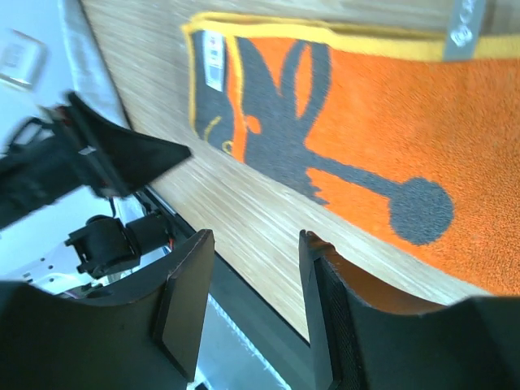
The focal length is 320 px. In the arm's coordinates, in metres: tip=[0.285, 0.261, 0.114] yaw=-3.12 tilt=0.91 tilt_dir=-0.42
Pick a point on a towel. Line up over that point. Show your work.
Towel: at (396, 137)
Spot straight below the gripper: (380, 169)
Gap right in the picture ~ 0.006 m
Gap up in the picture ~ 0.024 m
Picture right, in the arm's axes = (cos(yaw), sin(yaw)) = (cos(-3.12), sin(-3.12)) = (-1.000, -0.022)
Picture up, in the arm's axes = (-sin(yaw), cos(yaw)) = (0.022, -1.000)
Move = gap right * picture right + gap up * picture up = 0.006 * (-1.000, -0.022) + 0.024 * (0.022, -1.000) = (-0.005, -0.024) m
Goal = tip + move = (0.285, 0.261) + (-0.005, -0.024) = (0.280, 0.237) m
Length of the move = sqrt((-0.005)**2 + (-0.024)**2) = 0.025 m
Lined up to begin with (within 0.02 m)? 0.025 >= 0.02, so no
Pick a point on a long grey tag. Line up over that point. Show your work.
Long grey tag: at (465, 24)
Spot straight below the gripper: (380, 169)
Gap right in the picture ~ 0.027 m
Gap up in the picture ~ 0.086 m
Picture right, in the arm's axes = (cos(yaw), sin(yaw)) = (cos(-3.12), sin(-3.12)) = (-1.000, -0.022)
Picture up, in the arm's axes = (-sin(yaw), cos(yaw)) = (0.022, -1.000)
Move = gap right * picture right + gap up * picture up = 0.027 * (-1.000, -0.022) + 0.086 * (0.022, -1.000) = (-0.025, -0.087) m
Goal = tip + move = (0.285, 0.261) + (-0.025, -0.087) = (0.260, 0.174) m
Length of the move = sqrt((-0.025)**2 + (-0.087)**2) = 0.091 m
Lined up to begin with (within 0.02 m)? 0.091 >= 0.02, so no
